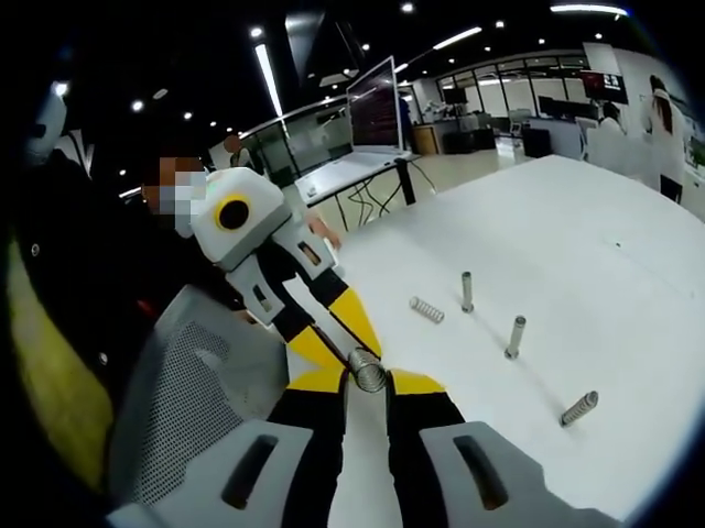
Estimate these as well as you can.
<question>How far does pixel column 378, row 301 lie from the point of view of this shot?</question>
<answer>1.1 feet</answer>
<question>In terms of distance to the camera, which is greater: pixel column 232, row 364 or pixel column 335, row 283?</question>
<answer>Pixel column 232, row 364</answer>
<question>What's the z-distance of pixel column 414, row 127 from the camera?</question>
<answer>14.5 feet</answer>
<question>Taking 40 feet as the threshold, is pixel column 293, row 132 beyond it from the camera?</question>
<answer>No</answer>
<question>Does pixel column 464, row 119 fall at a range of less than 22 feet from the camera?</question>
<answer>Yes</answer>
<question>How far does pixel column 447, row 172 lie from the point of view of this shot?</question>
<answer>11.0 feet</answer>
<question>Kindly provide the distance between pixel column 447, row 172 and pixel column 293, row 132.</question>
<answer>12.6 feet</answer>
